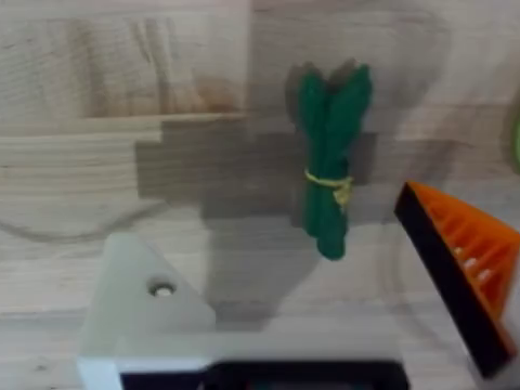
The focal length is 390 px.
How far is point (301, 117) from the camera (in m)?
0.21
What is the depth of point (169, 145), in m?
0.22
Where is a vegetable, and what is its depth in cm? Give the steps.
Position in the image: (330, 163)
Edge pixels: (335, 87), (335, 259)
Span in the image = 259 - 87 = 172 px
Physical span ≈ 9.8 cm
Depth = focal length × physical span / span in the image = 390 × 9.8 / 172 = 22.2 cm
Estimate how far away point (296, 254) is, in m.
0.26
